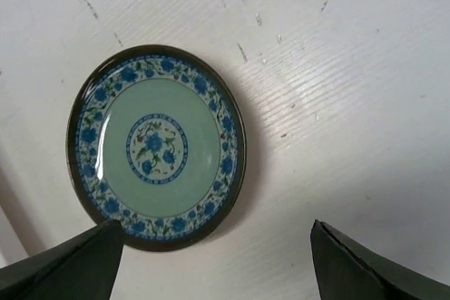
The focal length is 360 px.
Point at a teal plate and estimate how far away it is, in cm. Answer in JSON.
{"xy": [155, 141], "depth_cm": 27.2}
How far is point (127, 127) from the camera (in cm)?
27.9
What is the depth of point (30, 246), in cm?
33.9
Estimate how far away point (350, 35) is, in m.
0.240
